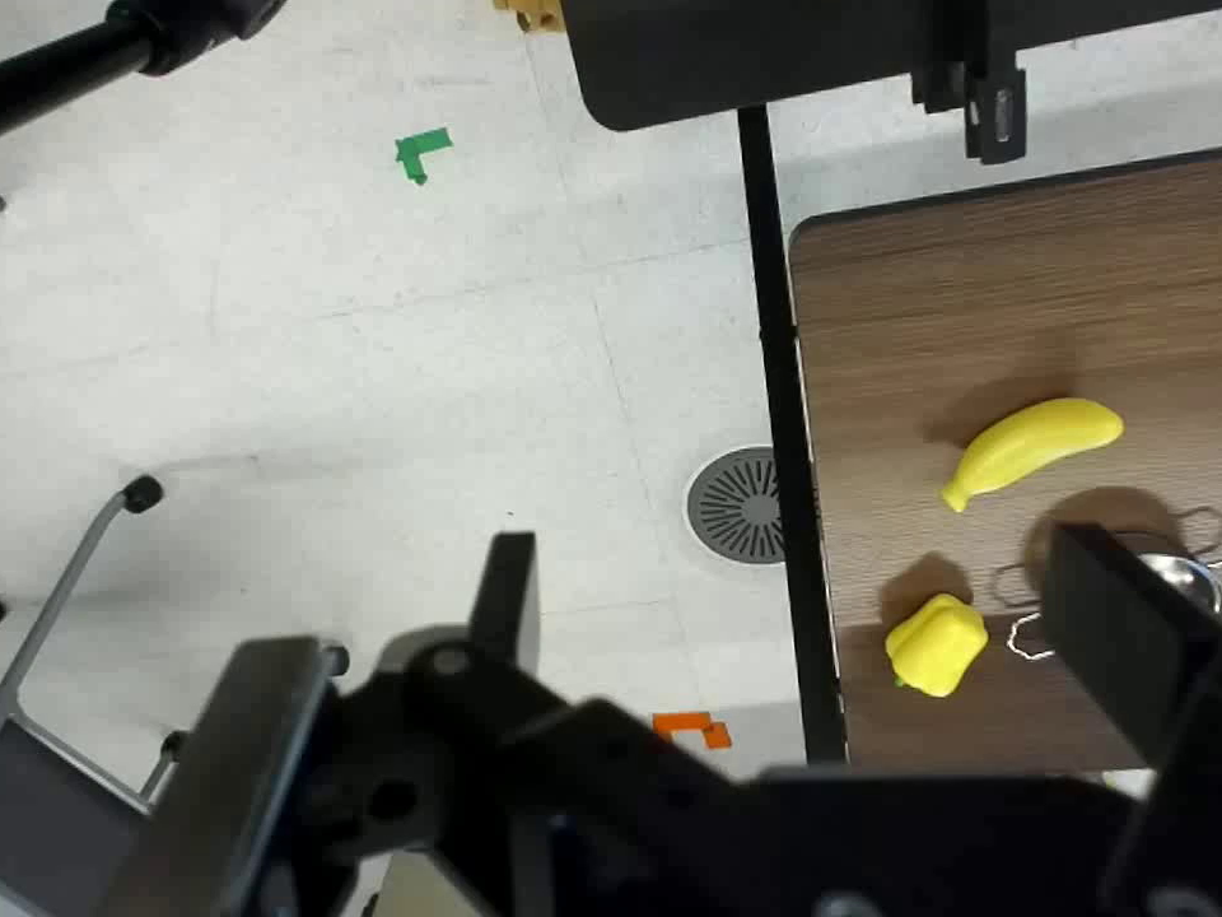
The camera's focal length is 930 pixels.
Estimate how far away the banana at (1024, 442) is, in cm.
53.4
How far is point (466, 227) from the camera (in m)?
1.279
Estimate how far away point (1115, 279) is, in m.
0.487
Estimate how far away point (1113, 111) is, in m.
1.103
